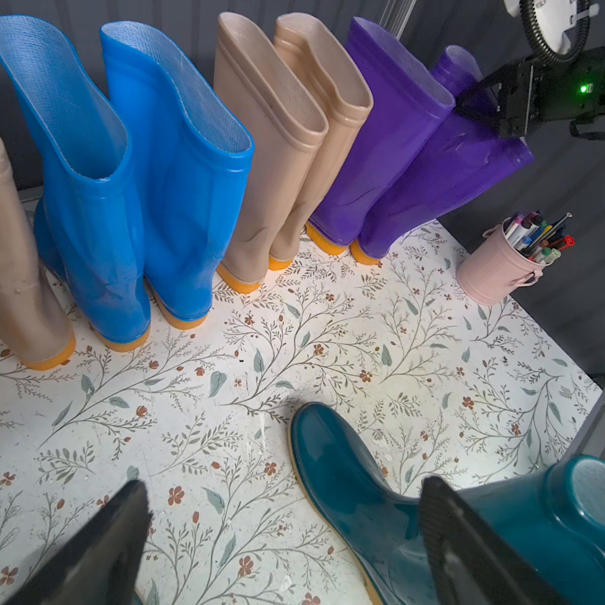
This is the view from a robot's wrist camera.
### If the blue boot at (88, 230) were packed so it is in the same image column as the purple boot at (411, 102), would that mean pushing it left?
No.

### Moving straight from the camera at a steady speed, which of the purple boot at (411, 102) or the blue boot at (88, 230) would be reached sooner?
The blue boot.

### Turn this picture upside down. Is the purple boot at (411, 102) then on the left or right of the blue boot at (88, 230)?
Left.

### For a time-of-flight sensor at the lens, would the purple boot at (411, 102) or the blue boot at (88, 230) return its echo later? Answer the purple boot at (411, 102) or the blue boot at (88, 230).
The purple boot.

